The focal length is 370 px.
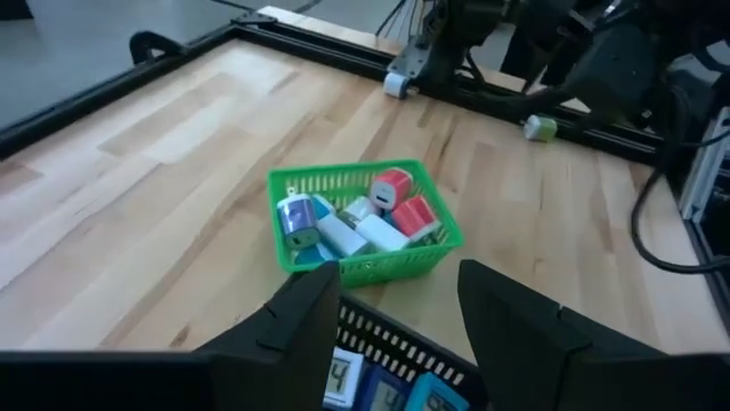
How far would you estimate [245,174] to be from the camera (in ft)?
1.346

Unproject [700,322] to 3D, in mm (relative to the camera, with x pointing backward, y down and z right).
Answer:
(-358, 111, 326)

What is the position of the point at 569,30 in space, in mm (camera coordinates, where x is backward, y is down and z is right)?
(-332, -162, 183)

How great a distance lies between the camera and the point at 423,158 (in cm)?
48.1

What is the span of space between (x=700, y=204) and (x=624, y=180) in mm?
90

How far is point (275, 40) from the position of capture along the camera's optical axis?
628 mm

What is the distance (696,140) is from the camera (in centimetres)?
50.5

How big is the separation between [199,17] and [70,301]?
318.9 centimetres

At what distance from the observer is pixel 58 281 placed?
291 mm

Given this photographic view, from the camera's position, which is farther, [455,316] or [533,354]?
[455,316]

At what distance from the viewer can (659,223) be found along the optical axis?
18.09 inches

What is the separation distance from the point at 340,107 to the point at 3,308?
0.415m

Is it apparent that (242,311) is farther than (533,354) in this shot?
Yes

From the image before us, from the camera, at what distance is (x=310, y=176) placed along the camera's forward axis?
1.136 ft

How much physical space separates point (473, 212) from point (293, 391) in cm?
38.3

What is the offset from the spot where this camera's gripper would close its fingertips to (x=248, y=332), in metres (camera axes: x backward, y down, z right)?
(0.046, 0.002, -0.031)

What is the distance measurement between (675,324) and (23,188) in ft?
2.097

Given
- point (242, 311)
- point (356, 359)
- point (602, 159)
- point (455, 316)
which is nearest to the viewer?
point (356, 359)

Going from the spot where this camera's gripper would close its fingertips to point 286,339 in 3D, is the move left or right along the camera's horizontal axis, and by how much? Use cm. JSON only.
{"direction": "left", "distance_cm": 2.4}

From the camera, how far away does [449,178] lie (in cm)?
45.8

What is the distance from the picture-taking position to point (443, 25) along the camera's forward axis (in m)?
0.516

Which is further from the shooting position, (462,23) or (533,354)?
(462,23)

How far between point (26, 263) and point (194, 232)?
127 mm

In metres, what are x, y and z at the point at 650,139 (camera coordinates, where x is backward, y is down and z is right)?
(-0.567, -0.107, 0.439)

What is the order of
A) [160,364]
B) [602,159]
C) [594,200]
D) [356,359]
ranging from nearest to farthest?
[160,364]
[356,359]
[594,200]
[602,159]

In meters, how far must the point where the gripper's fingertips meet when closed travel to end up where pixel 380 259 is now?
0.186

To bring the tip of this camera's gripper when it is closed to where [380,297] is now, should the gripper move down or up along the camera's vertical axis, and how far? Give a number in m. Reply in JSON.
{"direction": "down", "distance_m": 0.059}
